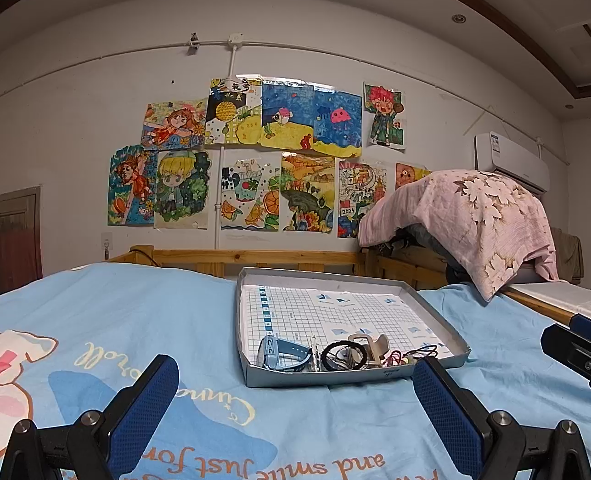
Of the spot at x=297, y=333 and the spot at x=374, y=273, the lower depth value goes to the spot at x=297, y=333.
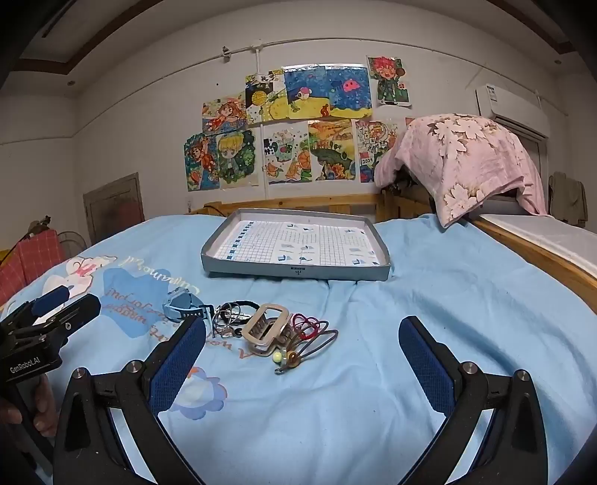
Of the spot at x=194, y=377 and the spot at x=345, y=75, the lower depth value goes to the spot at x=194, y=377.
